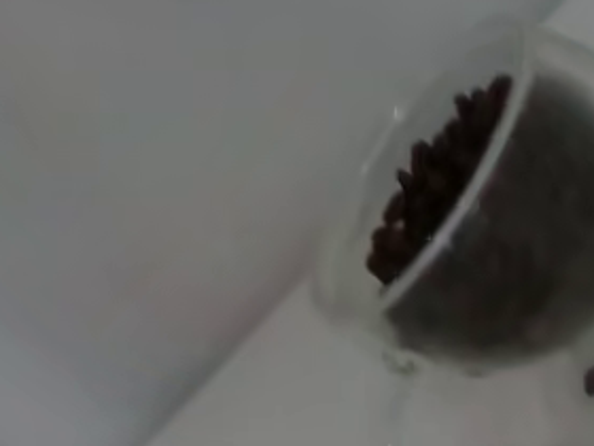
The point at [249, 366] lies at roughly 619 mm from the camera.
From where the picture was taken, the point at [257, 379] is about 600 mm away.
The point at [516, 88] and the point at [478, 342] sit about 56 mm from each other.
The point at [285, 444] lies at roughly 528 mm from the camera.
